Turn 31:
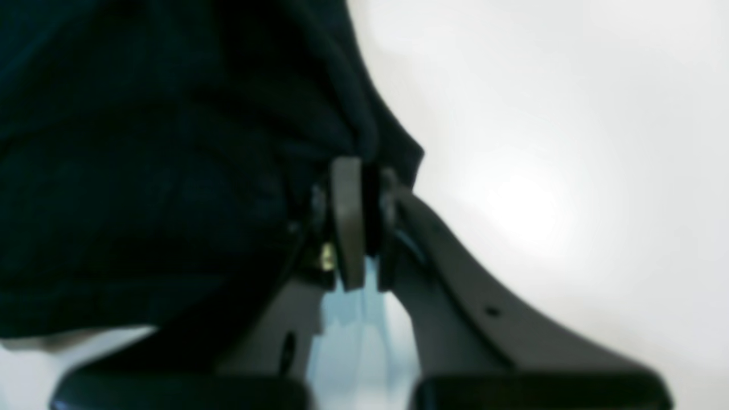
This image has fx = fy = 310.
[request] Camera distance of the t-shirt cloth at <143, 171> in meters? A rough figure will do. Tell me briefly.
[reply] Approximately 0.14 m.
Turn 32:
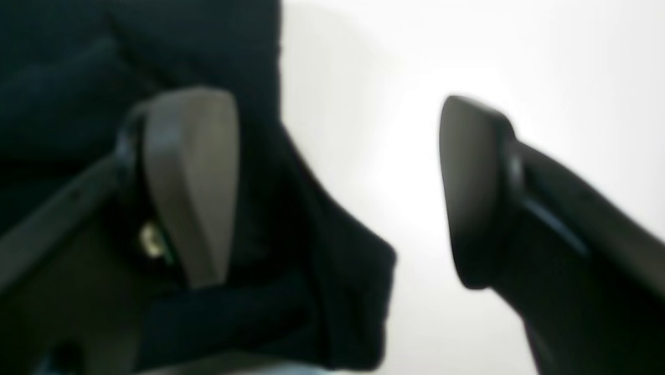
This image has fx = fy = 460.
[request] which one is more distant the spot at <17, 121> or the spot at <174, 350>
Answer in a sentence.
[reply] The farther one is the spot at <174, 350>.
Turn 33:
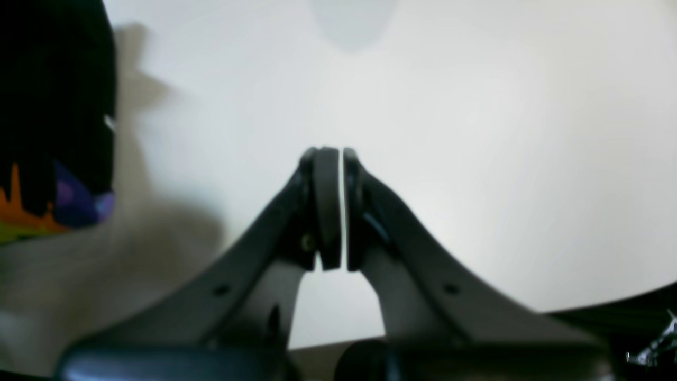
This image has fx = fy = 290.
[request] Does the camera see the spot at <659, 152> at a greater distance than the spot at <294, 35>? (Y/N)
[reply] Y.
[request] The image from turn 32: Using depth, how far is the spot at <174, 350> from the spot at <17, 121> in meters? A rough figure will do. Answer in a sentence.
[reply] It comes to 0.10 m.
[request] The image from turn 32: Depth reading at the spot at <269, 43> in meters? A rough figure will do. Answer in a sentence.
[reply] That's 0.18 m.
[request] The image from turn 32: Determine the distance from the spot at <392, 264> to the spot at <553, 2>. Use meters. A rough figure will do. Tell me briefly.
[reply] Roughly 0.14 m in a straight line.
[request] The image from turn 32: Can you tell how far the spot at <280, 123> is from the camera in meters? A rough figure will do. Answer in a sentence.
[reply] The depth is 0.18 m.
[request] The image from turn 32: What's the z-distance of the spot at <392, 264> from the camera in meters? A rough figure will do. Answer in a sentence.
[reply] The spot at <392, 264> sits about 0.19 m away.
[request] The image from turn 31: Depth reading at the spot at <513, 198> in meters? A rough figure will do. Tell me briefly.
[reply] 0.14 m, roughly.
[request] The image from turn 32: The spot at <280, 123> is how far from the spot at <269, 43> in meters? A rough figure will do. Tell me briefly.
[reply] Roughly 0.03 m in a straight line.
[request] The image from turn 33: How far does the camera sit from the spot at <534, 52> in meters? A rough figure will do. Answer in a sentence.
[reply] That's 0.30 m.
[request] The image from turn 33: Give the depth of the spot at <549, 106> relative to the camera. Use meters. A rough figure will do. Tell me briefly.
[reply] Looks like 0.29 m.
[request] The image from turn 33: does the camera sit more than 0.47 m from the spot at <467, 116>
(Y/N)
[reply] N.
